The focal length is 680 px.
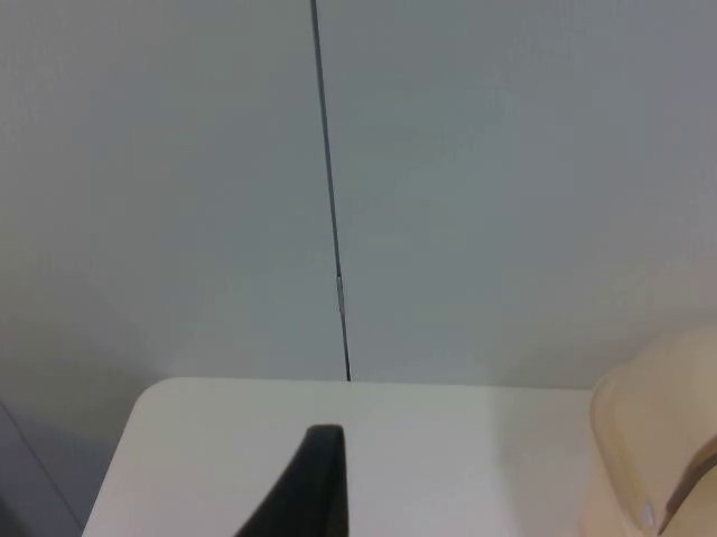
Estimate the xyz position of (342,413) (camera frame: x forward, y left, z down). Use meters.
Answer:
(0.691, 0.021, 0.134)

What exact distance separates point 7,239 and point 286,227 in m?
0.257

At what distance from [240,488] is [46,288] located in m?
0.266

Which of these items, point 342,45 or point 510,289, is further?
point 510,289

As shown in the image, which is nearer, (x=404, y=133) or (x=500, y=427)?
(x=404, y=133)

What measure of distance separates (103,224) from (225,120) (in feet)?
0.533

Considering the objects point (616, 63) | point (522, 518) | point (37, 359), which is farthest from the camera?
point (37, 359)

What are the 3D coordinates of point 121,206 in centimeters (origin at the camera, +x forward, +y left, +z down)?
(59.2, 20.7, -6.4)

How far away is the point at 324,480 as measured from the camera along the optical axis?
12.5 cm

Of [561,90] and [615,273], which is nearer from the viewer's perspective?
[561,90]

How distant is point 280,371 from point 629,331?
1.136 feet

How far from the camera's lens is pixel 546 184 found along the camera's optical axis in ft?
1.793

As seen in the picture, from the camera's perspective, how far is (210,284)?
0.645 metres

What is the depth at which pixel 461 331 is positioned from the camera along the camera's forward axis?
662mm

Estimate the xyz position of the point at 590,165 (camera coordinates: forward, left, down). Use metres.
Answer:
(0.532, -0.176, -0.089)

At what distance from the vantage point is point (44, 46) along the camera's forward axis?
501 mm

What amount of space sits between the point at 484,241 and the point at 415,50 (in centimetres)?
17.8

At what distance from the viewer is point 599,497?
0.514 meters

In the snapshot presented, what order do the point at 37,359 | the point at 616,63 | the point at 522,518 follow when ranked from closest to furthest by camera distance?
the point at 616,63, the point at 522,518, the point at 37,359

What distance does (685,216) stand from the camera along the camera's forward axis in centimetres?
55.7

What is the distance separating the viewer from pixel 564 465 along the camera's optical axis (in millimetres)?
637

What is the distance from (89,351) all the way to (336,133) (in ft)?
1.236

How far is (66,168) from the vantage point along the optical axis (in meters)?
0.570
